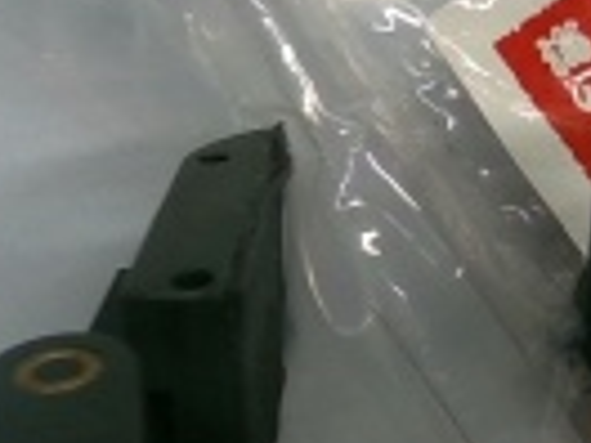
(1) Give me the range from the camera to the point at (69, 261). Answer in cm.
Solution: 10.2 centimeters
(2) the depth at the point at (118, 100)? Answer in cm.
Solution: 10.4 centimeters
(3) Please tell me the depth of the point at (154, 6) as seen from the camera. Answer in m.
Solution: 0.100 meters
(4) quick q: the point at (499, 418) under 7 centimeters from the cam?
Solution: No
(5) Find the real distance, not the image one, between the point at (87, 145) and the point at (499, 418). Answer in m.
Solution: 0.051 meters
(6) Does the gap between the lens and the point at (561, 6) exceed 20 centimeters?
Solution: No
